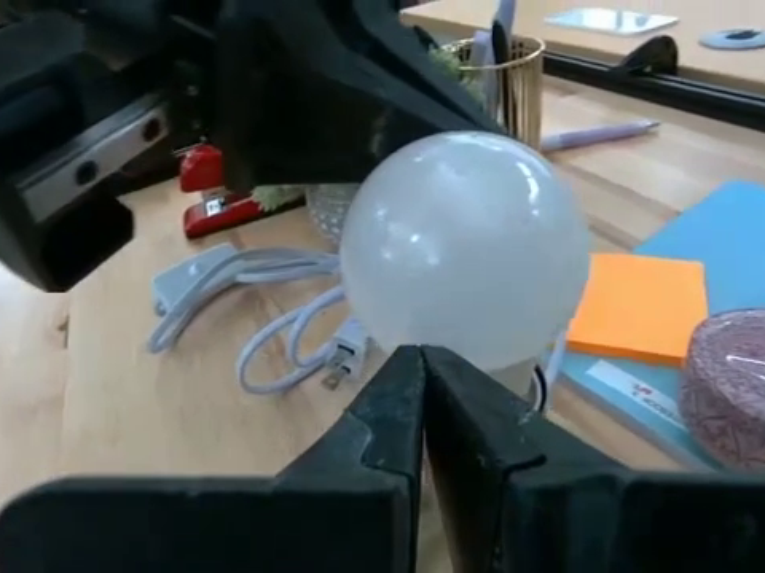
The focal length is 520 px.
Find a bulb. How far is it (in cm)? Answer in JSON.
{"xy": [464, 249], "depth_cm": 11.8}
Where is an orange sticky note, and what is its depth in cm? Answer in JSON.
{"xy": [641, 311], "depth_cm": 25.5}
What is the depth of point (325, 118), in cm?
14.0
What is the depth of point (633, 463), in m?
0.205
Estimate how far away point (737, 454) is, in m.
0.175
